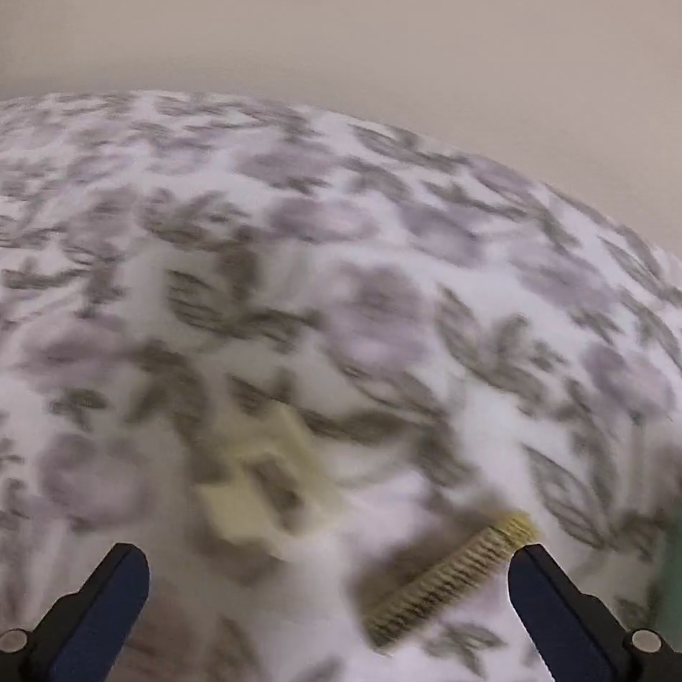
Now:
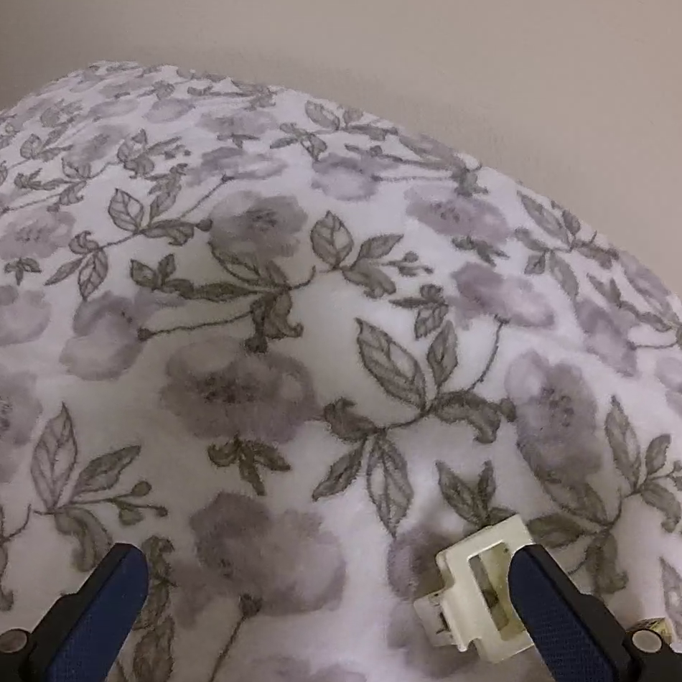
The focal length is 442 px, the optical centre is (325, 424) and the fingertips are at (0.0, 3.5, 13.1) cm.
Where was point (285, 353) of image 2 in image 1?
[109, 313]
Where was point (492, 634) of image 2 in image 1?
[280, 531]
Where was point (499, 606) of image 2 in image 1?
[297, 507]
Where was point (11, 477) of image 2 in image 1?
out of view
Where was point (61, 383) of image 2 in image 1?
out of view
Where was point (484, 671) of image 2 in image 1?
[292, 575]
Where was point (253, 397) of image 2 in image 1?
[83, 354]
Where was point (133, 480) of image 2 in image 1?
out of view
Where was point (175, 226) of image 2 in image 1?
[36, 234]
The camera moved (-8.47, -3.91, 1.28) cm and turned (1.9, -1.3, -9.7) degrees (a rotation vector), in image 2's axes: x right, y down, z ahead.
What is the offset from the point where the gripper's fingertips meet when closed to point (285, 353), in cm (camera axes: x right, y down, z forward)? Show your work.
Same point in image 1: (109, 313)
Lens distortion: too large to triangulate
Depth ≈ 21.1 cm
Right of the camera = (x - centre x) · depth / focal length = (285 - 325) · 21.1 / 442 = -1.9 cm
Down from the camera = (y - centre y) · depth / focal length = (353 - 424) · 21.1 / 442 = -3.4 cm
From the fingertips = (right, down, depth) - fingertips = (-1.9, -3.4, 21.1) - (0.0, 3.5, 13.1) = (-1.9, -6.9, 8.0) cm
Would the fingertips close on that exact spot? no
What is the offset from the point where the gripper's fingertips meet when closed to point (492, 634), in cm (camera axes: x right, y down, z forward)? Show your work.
Same point in image 1: (280, 531)
Lens distortion: too large to triangulate
Depth ≈ 14.2 cm
Right of the camera ≈ 6.2 cm
Down from the camera ≈ 7.8 cm
From the fingertips = (right, down, depth) - fingertips = (6.2, 7.8, 14.2) - (0.0, 3.5, 13.1) = (6.2, 4.3, 1.1) cm
Would the fingertips close on that exact spot? no
